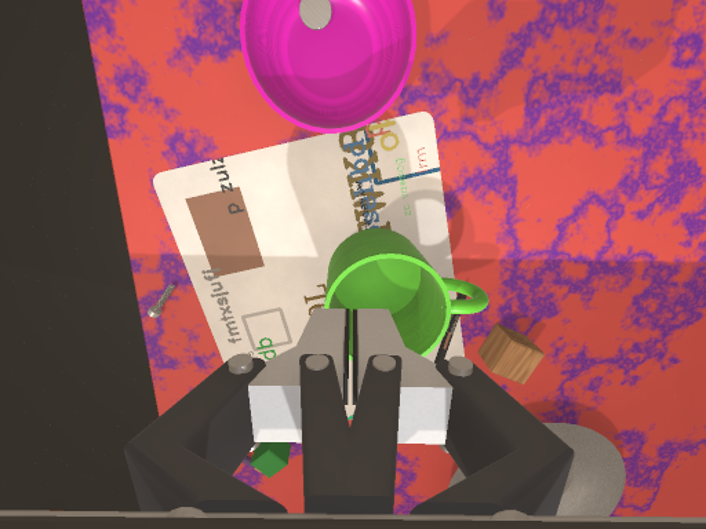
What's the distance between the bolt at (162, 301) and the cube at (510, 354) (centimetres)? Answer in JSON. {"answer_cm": 29.2}
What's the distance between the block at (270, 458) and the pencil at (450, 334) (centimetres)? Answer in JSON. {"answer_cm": 20.1}
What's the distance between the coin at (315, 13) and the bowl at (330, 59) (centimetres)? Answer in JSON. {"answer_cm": 2.8}
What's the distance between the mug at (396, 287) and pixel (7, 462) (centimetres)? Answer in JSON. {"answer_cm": 210.1}
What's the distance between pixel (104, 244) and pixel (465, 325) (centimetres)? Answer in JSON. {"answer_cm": 131.5}
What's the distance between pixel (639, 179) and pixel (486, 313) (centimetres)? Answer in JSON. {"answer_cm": 16.0}
